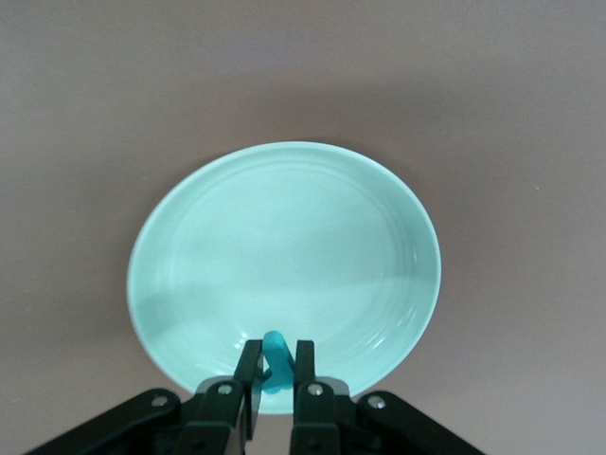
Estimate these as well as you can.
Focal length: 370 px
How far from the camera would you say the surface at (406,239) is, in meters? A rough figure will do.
Roughly 0.24 meters
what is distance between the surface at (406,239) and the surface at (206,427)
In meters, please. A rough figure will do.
Roughly 0.18 meters
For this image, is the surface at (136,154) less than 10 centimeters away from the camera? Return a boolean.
False
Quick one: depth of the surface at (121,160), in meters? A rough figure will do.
Roughly 0.21 meters
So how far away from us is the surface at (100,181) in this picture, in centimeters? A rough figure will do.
Roughly 22 centimeters
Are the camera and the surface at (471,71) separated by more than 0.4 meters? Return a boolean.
False
